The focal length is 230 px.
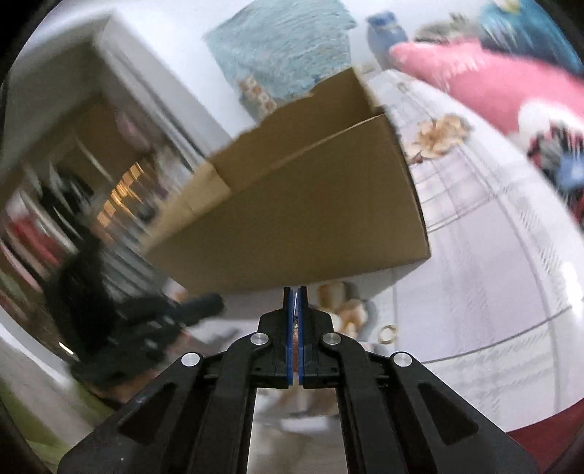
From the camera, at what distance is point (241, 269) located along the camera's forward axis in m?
0.191

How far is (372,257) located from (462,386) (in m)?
0.105

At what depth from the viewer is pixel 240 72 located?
1665 millimetres

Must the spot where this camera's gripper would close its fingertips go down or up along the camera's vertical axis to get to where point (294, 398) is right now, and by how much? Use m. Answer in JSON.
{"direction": "down", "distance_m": 0.082}

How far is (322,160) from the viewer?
0.096 meters

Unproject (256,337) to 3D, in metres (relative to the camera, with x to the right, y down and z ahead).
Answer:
(-0.016, 0.037, 0.079)

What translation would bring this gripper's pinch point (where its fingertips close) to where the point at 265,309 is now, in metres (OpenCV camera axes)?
(-0.034, 0.033, 0.088)

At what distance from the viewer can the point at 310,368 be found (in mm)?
68

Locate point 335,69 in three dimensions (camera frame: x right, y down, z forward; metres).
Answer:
(0.326, -1.506, 1.539)

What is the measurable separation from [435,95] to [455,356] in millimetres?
368

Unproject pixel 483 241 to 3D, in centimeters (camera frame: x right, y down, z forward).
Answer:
(12.6, 0.1, 11.5)

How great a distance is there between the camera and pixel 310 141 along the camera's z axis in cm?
30.3

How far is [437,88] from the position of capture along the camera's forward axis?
285 mm

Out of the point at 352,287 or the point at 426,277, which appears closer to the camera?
the point at 426,277

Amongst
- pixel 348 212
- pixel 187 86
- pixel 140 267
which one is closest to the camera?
pixel 348 212

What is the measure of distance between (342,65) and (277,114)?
185.9cm

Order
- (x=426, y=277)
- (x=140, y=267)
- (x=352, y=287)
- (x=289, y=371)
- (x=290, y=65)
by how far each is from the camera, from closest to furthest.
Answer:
(x=289, y=371) < (x=426, y=277) < (x=352, y=287) < (x=290, y=65) < (x=140, y=267)

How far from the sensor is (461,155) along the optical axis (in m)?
0.161

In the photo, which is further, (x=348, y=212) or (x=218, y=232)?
(x=218, y=232)

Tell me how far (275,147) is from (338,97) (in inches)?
4.82

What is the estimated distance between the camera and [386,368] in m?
0.066

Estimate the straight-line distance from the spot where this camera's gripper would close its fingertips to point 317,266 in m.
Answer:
0.044

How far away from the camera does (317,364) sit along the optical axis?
7.0 cm

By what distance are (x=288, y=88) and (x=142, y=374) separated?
88.34 inches

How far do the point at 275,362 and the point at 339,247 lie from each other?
3.55 inches

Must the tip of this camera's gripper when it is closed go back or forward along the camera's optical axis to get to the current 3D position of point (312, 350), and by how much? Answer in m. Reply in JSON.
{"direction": "back", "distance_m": 0.053}

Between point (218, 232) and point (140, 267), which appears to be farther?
point (140, 267)
